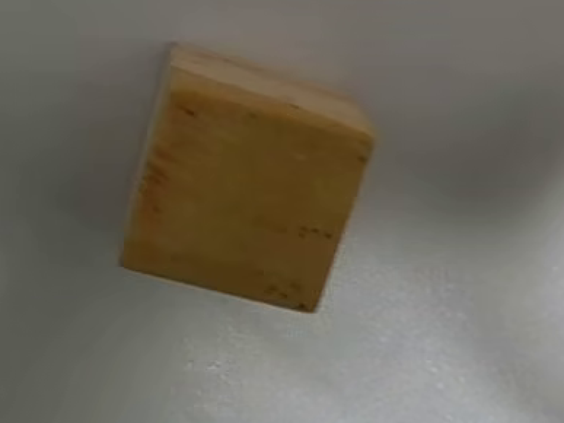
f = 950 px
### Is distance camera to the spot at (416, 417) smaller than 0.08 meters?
no

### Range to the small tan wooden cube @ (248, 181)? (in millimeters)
That's 112 millimeters.

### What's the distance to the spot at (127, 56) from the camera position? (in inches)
Around 5.1 inches.

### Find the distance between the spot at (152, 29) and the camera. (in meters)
0.130 meters.

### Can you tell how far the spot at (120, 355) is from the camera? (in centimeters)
The depth is 14.5 centimeters.

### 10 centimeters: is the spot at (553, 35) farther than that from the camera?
yes

